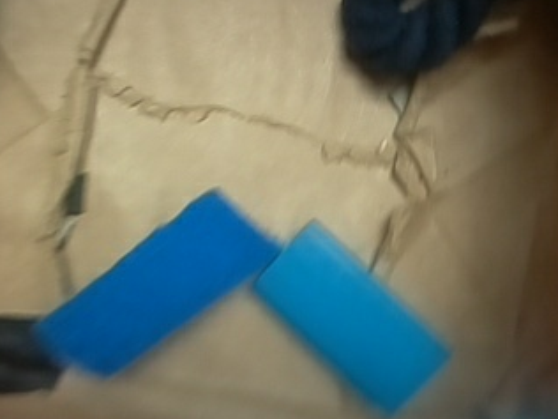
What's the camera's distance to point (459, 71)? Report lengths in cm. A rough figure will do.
20 centimetres.
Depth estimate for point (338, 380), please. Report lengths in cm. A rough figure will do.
20 centimetres.
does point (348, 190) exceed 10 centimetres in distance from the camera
Yep.
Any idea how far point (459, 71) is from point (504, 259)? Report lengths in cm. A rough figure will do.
7 centimetres.
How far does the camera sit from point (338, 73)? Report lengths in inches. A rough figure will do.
8 inches.
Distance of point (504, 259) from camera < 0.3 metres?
Yep.
